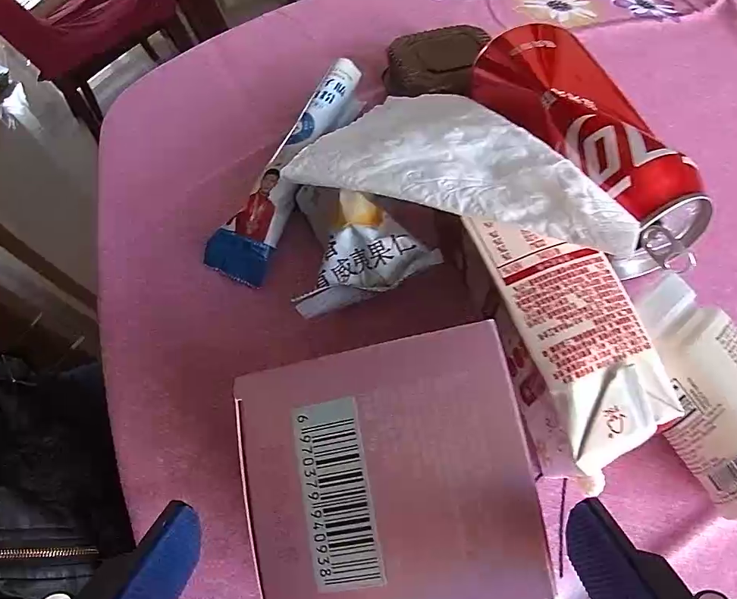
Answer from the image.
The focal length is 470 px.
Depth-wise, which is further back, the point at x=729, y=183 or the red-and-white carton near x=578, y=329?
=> the point at x=729, y=183
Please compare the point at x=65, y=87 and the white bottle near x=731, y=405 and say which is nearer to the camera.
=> the white bottle near x=731, y=405
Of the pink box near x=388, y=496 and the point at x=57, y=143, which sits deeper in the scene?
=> the point at x=57, y=143
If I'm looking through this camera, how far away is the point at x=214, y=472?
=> 177 mm
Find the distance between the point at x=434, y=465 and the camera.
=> 111 mm
